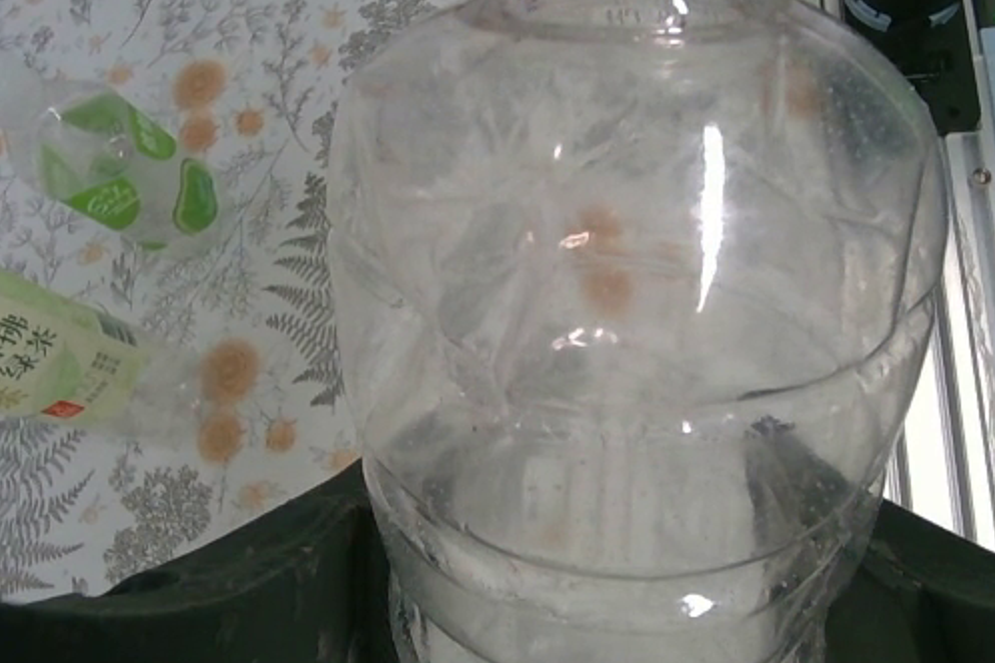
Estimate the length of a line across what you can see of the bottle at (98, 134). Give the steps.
Real size ≈ 6.3 cm
Endpoints: (62, 200), (119, 97)
Size in pixels = √((119 - 62)² + (200 - 97)²) = 118 px
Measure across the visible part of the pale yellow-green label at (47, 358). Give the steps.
Real size ≈ 5.8 cm
Endpoints: (28, 416), (68, 300)
Size in pixels = √((68 - 28)² + (416 - 300)²) = 123 px
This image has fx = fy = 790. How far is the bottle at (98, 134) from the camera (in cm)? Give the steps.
Distance = focal length × real size / size in pixels = 790 × 6.3 / 118 = 42.2 cm
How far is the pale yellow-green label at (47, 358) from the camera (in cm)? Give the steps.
Distance = focal length × real size / size in pixels = 790 × 5.8 / 123 = 37.3 cm
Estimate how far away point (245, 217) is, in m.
0.51
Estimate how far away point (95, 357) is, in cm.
37.8
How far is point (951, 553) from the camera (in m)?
0.09
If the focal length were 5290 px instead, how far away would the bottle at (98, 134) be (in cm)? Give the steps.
Distance = focal length × real size / size in pixels = 5290 × 6.3 / 118 = 282.4 cm
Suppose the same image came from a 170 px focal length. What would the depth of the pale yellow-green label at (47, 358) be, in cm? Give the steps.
Distance = focal length × real size / size in pixels = 170 × 5.8 / 123 = 8.0 cm
